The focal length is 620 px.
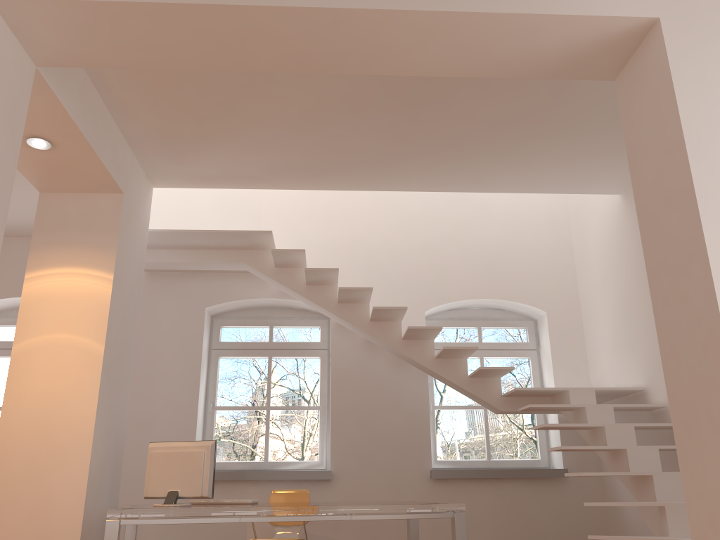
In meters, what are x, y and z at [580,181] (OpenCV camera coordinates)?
(1.95, -0.79, 5.50)

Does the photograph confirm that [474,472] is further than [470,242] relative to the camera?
No

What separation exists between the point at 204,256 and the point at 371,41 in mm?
3353

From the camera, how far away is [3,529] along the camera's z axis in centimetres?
397

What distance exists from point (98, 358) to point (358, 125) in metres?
2.49

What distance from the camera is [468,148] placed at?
4946 mm

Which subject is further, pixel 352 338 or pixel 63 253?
pixel 352 338

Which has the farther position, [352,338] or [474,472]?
[352,338]

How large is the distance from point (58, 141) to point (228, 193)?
291 cm

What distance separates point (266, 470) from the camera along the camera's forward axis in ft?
20.7

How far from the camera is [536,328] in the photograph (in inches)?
274

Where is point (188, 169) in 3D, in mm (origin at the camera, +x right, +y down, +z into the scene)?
(-1441, -843, 5249)

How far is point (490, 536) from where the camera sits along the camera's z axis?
5889mm

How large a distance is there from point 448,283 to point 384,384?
129 centimetres

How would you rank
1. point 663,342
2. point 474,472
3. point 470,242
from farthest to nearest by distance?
point 470,242, point 474,472, point 663,342

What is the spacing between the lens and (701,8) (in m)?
3.04

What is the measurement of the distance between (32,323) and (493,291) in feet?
14.4

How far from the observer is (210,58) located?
327 centimetres

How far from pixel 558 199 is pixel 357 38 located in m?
4.58

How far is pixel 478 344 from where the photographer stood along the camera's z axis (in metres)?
6.83

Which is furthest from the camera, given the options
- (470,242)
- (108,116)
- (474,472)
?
(470,242)

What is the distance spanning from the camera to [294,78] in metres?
4.08

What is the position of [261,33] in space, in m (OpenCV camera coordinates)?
(-0.49, -1.17, 3.09)
